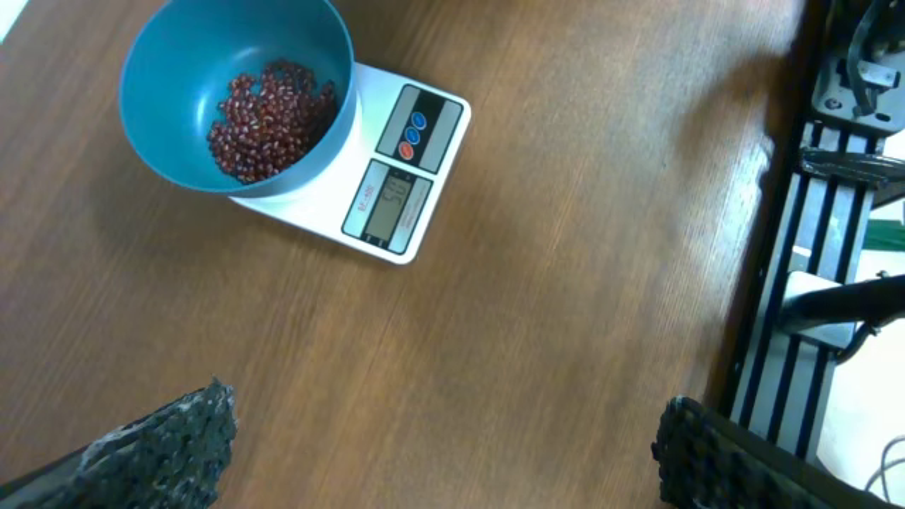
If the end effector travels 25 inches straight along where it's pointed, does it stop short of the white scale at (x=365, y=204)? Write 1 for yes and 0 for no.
0
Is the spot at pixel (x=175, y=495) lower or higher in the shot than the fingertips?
lower
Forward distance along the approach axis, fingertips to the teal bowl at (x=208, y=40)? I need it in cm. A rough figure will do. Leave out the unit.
33
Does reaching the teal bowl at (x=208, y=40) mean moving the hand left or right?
left
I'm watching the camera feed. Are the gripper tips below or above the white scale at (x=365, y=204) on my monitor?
below
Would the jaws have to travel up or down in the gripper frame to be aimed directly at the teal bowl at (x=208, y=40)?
up
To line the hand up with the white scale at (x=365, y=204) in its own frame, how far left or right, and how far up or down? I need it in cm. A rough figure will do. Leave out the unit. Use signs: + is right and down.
-7, 6
